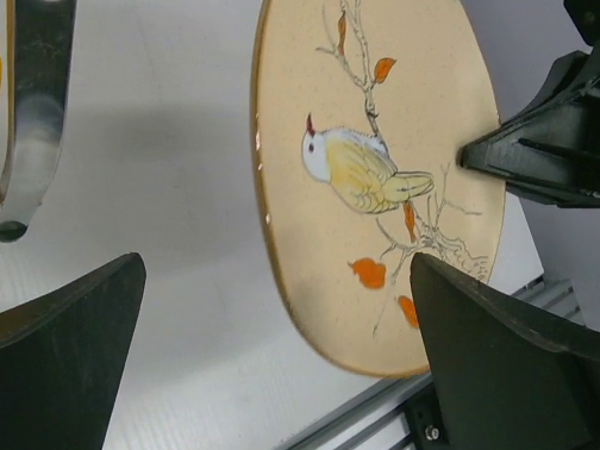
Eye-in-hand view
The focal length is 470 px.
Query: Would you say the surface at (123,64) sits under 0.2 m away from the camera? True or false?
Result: False.
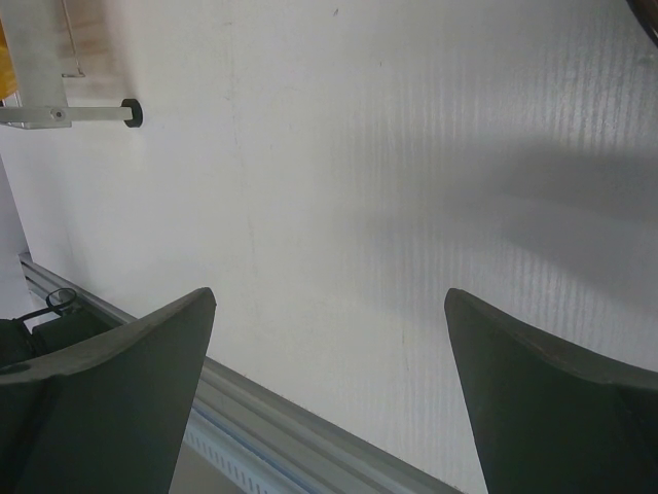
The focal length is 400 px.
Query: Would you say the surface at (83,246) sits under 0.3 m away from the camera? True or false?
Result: False.
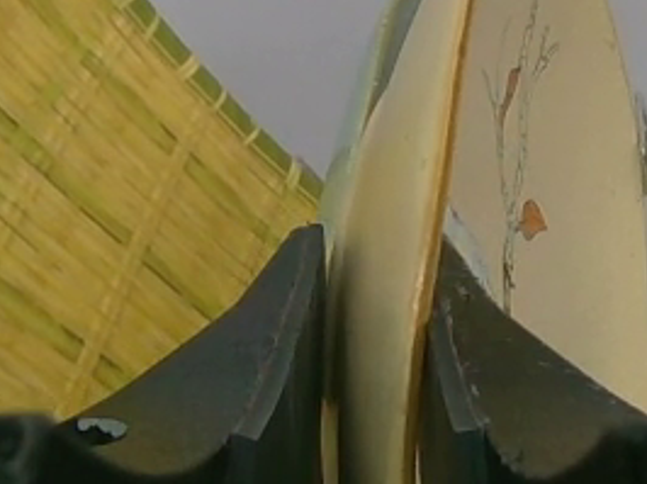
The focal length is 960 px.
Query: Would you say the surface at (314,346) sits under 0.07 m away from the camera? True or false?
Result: False.
